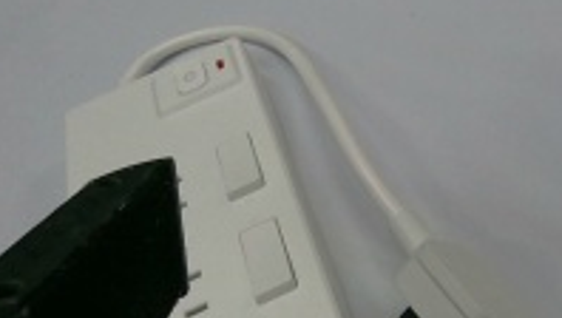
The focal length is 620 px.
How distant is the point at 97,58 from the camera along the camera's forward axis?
360 millimetres

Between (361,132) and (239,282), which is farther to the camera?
(361,132)

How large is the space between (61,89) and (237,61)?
0.125 meters

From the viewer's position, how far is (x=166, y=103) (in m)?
0.272

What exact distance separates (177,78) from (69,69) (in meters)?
0.110

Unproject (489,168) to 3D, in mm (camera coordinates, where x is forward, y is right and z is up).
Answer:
(224, 79, -4)

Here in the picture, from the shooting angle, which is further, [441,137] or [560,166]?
[441,137]

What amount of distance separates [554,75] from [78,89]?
0.243 metres

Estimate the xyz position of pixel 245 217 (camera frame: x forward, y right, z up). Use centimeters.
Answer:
(22.0, -1.1, -2.0)

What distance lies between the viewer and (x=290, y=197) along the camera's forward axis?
0.219 meters

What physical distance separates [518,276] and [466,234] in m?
0.024

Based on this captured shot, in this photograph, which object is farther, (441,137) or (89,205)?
(441,137)

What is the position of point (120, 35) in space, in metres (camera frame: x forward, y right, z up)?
(0.367, -0.088, 0.070)

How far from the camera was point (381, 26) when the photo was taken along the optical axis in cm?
29.4

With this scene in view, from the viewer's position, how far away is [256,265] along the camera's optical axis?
0.676 feet

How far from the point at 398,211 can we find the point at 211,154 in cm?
8.2

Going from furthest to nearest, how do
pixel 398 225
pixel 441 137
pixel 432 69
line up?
1. pixel 432 69
2. pixel 441 137
3. pixel 398 225

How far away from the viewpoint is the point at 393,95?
0.869ft

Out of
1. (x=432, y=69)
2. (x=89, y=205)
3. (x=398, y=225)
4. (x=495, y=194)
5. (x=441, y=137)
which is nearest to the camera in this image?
(x=89, y=205)

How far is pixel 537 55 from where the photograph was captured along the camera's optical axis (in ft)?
0.813

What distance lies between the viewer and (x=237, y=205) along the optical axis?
226mm

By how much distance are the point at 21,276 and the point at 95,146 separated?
21.1 centimetres

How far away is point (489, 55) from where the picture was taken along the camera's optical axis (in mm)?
258
